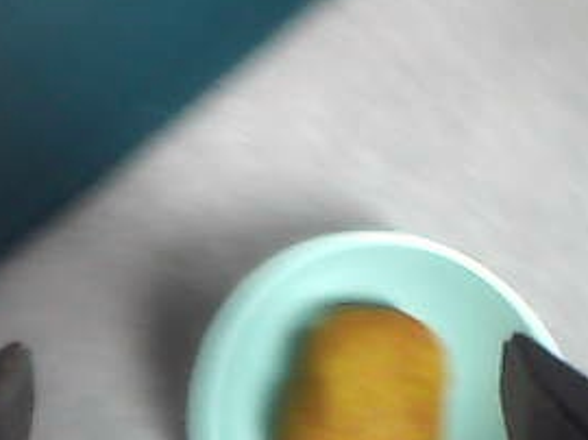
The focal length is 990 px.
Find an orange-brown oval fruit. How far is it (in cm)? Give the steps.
Pixel: (358, 434)
Edge pixels: (281, 410), (444, 422)
Size in pixels = sqrt((444 - 281)**2 + (422 - 410)**2) = 163 px
Actual size ~ 5.3 cm
Distance = focal length * actual size / size in pixels = 990 * 5.3 / 163 = 32.2 cm
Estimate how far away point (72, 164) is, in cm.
36.5
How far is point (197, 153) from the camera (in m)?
0.380
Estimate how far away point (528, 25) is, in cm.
43.3
